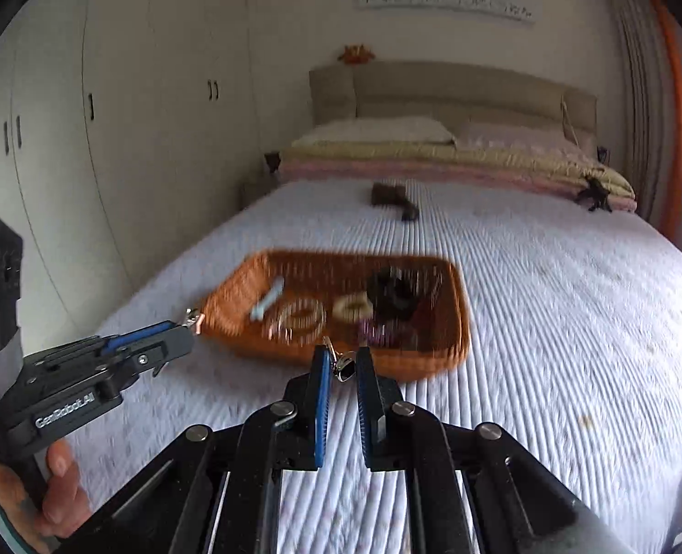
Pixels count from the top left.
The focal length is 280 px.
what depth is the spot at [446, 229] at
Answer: The spot at [446, 229] sits about 59.5 centimeters away.
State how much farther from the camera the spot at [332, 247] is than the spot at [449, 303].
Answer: 26.4 centimeters, approximately.
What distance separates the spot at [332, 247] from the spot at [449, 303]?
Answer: About 30.9 centimeters, straight-line.
